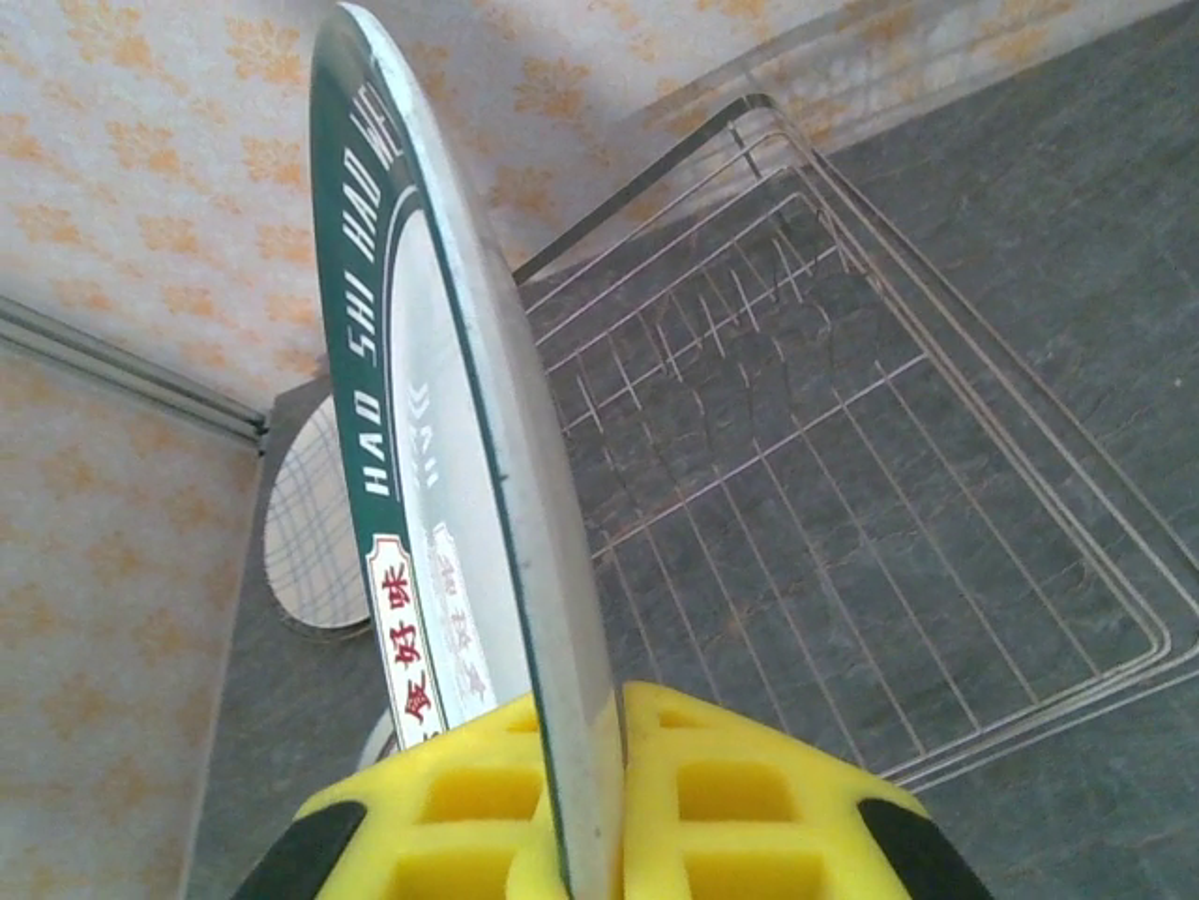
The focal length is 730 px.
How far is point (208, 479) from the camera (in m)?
0.842
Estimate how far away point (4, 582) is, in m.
0.649
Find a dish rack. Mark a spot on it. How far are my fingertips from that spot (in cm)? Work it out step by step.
Where the fingertips would meet: at (610, 719), depth ≈ 9.3 cm
Dish rack: at (864, 542), depth ≈ 44.2 cm
Ahead = object depth - fingertip depth = 44.2 - 9.3 = 34.9 cm
Right of the fingertips ≈ 15.5 cm
Down from the fingertips ≈ 2.5 cm
Straight-line distance = √(ahead² + right² + down²) = √(34.9² + 15.5² + 2.5²) = 38.3 cm
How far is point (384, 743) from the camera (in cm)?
55.8
